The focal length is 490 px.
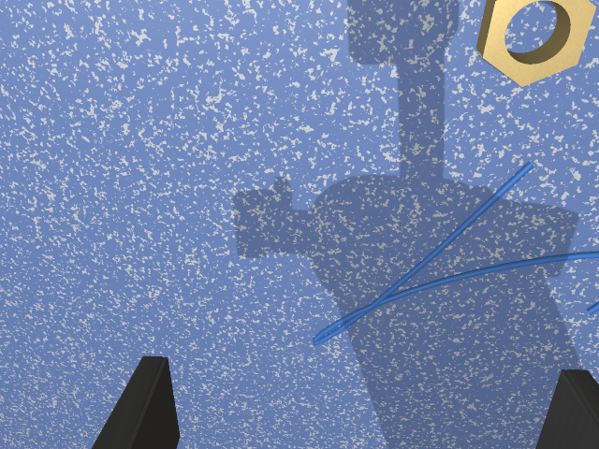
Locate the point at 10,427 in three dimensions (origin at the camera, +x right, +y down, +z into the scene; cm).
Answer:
(-28.0, 19.8, 47.5)

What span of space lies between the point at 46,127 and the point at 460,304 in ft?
0.894

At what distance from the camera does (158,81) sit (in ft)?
0.855

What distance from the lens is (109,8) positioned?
0.245m

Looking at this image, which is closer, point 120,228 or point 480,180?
point 480,180

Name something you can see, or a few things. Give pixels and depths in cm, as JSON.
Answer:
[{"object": "nut", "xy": [545, 55], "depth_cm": 21.1}]

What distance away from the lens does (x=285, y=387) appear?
14.80 inches

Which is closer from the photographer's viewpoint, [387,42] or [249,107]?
[387,42]

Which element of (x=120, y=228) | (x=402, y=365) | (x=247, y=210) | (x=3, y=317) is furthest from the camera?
(x=3, y=317)

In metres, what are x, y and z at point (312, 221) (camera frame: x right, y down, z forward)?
(0.008, -0.002, 0.292)

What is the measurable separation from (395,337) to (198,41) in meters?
0.220

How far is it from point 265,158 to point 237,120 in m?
0.026

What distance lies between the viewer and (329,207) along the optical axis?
284mm

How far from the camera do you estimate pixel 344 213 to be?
0.935 feet

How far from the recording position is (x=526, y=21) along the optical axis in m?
0.217

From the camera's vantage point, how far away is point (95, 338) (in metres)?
0.382

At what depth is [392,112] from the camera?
24.9 cm

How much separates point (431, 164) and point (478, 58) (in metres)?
0.057
